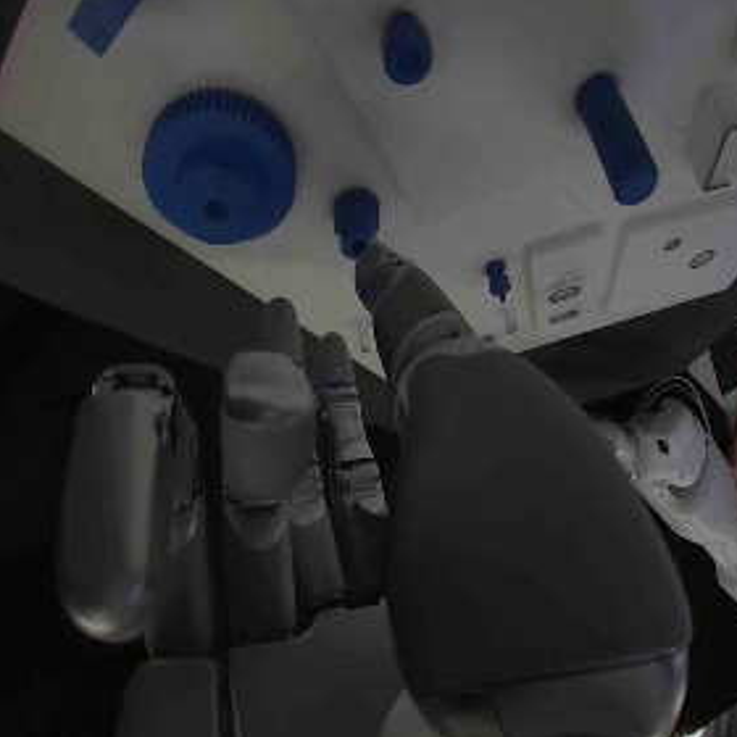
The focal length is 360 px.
Weighing the blue gear at (217, 164) against the small blue peg at (354, 214) for camera distance, the nearer is the blue gear.
The spot at pixel (498, 125) sits 0.11 m from the camera.
Relative to the spot at pixel (604, 130), the spot at pixel (264, 222) is further back by 0.06 m.
Of the spot at pixel (575, 175) and the spot at pixel (530, 40), the more remote from the camera is the spot at pixel (575, 175).
The spot at pixel (327, 9) is at a depth of 0.08 m.
Along the camera's viewing axis, the spot at pixel (688, 122) is 0.11 m out.
As the crow flies, the spot at pixel (498, 125) to the small blue peg at (354, 214) is 0.07 m.
Going straight from the blue gear at (217, 164) to the spot at pixel (264, 222) covers 0.04 m.
